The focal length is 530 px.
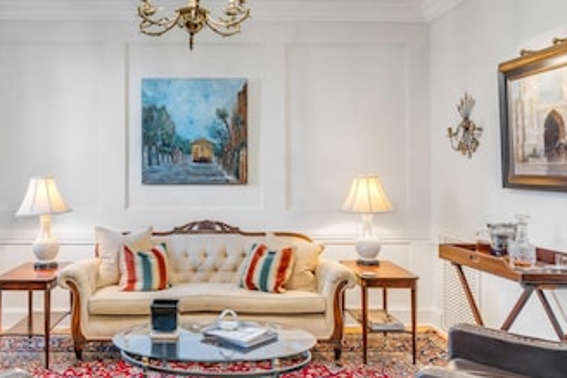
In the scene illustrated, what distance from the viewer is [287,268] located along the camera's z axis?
13.9ft

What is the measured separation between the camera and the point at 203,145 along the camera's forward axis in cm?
484

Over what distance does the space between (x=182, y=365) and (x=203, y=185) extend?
2036 mm

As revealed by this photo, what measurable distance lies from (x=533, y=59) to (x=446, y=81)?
1.32 metres

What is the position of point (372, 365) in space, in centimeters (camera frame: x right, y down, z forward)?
(61, 127, 408)

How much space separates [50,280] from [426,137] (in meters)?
3.56

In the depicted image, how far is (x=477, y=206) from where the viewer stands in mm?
4481

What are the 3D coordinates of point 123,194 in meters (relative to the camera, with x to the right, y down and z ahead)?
(-1.48, 0.05, 4.74)

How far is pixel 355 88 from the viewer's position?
5.09 metres

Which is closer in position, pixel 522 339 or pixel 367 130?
pixel 522 339

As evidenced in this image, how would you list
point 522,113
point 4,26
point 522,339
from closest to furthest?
point 522,339 < point 522,113 < point 4,26

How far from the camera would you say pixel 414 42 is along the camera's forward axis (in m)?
5.17

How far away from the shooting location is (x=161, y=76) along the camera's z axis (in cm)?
477

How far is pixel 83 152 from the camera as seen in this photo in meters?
4.67

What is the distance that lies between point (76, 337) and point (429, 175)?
3428 millimetres

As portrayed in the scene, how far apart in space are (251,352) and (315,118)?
2.70m

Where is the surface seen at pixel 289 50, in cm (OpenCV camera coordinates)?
(3, -129, 497)

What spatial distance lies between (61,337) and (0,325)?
0.50 meters

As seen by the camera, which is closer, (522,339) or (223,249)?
(522,339)

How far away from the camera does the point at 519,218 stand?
3.65 meters

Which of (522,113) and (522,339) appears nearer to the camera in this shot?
(522,339)

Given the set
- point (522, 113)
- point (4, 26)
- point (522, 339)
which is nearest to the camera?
point (522, 339)

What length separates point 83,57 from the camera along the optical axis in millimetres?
4630
